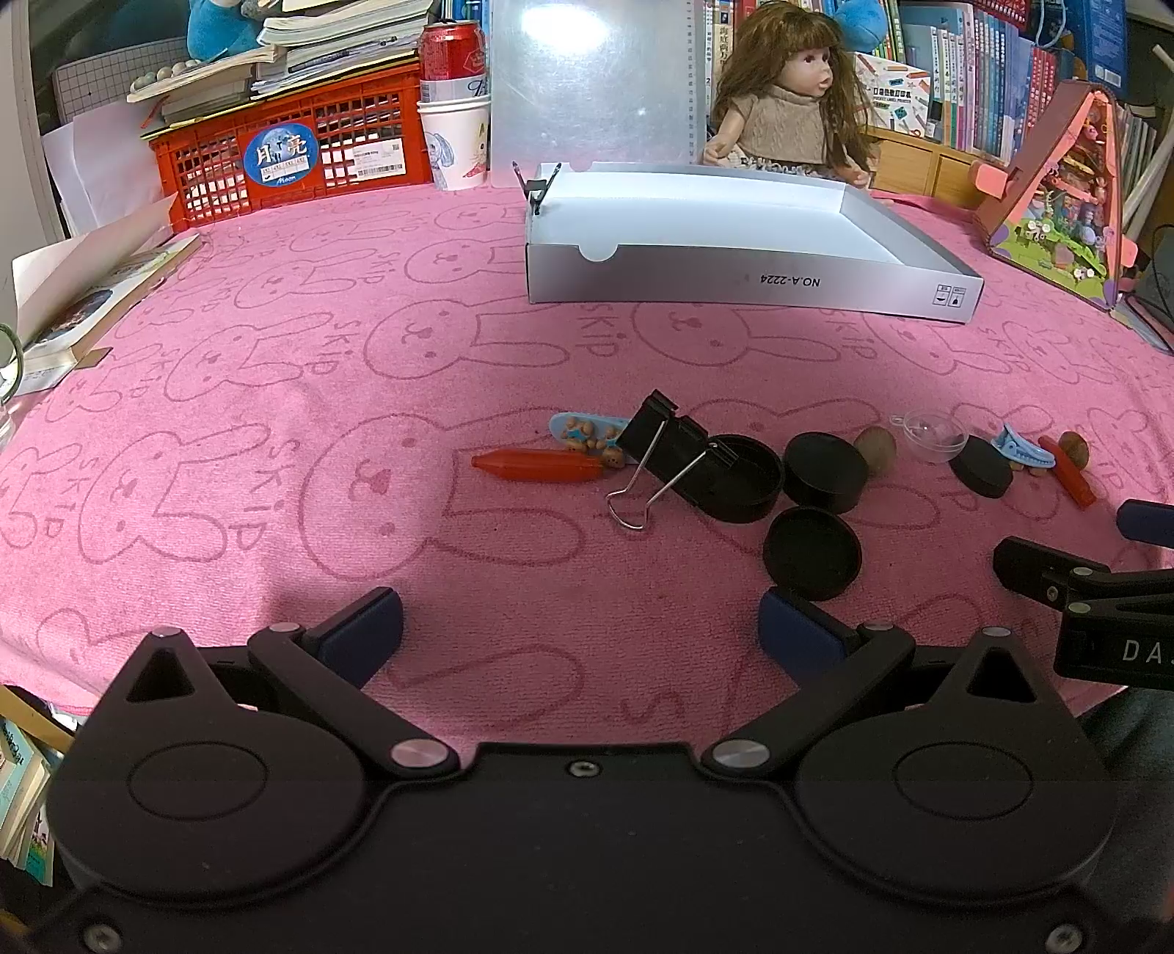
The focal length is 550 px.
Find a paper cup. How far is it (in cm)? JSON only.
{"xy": [454, 127], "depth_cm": 44.7}
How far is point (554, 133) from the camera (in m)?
0.48
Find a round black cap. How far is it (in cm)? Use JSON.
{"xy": [980, 465], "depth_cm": 18.7}
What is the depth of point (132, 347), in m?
0.28
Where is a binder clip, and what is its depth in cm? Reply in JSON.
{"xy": [715, 468], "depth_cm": 16.2}
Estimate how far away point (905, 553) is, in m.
0.17
